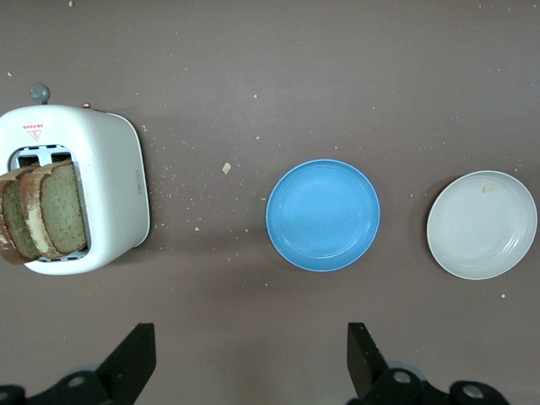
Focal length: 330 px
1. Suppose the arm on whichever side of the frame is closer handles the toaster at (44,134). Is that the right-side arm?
No.
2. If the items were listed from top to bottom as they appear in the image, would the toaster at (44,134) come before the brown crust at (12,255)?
Yes.
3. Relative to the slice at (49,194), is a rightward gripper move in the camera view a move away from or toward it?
Away from.
